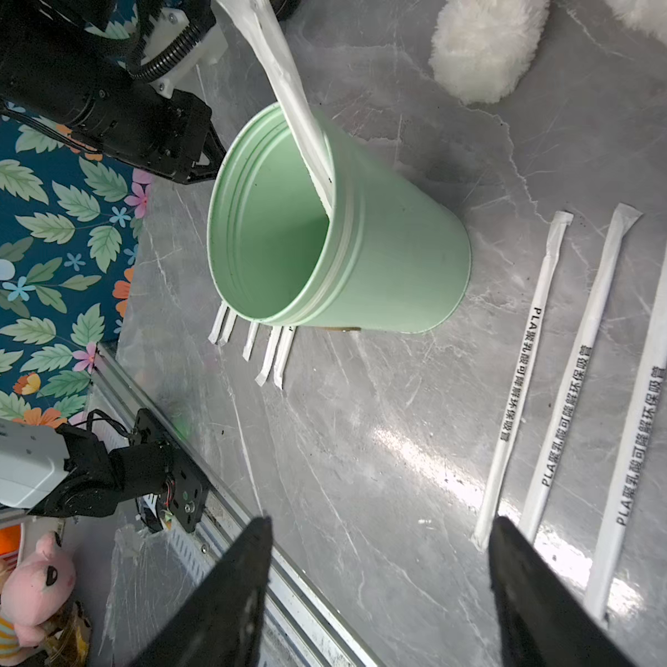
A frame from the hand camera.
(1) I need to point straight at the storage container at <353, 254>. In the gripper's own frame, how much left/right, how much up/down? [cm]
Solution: Shift 1 cm left and 4 cm up.
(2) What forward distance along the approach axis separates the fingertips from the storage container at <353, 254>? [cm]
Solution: Looks like 11 cm.
